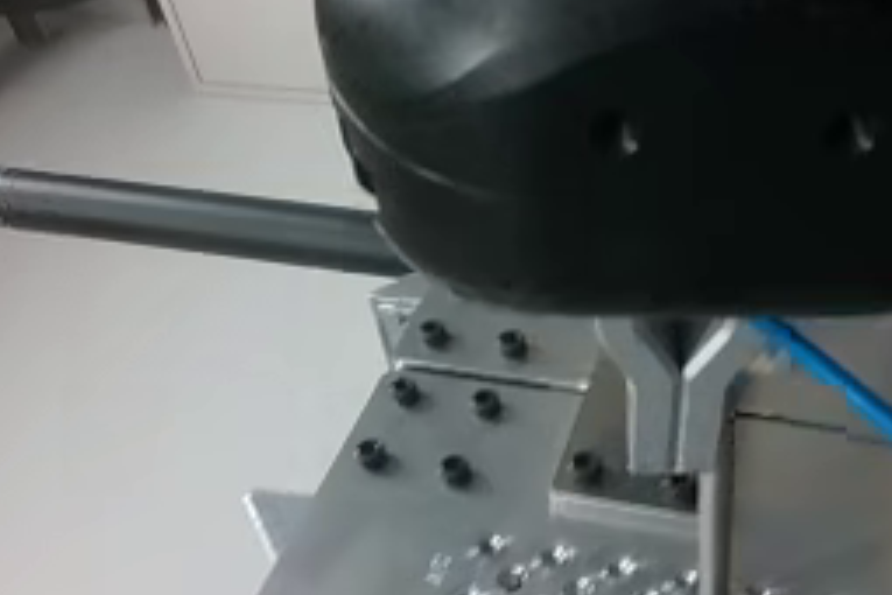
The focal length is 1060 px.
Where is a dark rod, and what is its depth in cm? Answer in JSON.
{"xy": [222, 225], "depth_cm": 50.1}
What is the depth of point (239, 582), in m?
1.23
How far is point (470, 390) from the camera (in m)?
0.37
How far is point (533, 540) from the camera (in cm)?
32.3
